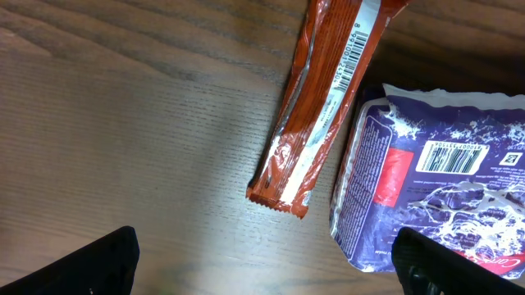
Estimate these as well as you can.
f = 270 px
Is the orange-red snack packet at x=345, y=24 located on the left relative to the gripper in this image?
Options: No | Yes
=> No
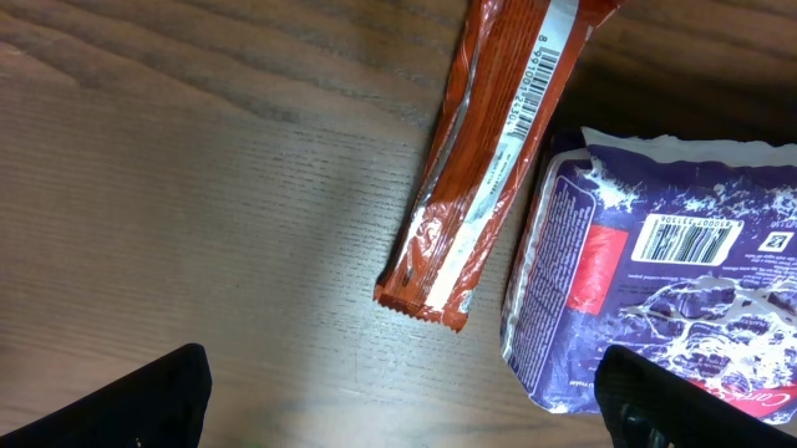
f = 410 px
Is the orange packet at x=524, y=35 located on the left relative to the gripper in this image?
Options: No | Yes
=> No
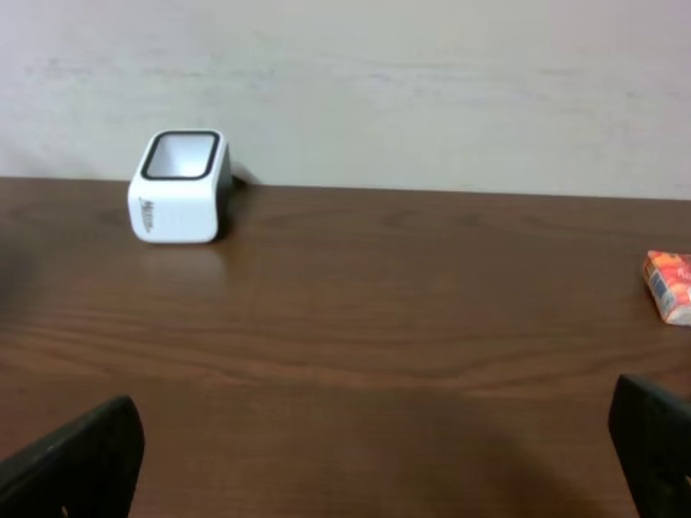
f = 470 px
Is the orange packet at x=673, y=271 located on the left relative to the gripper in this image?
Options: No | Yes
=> No
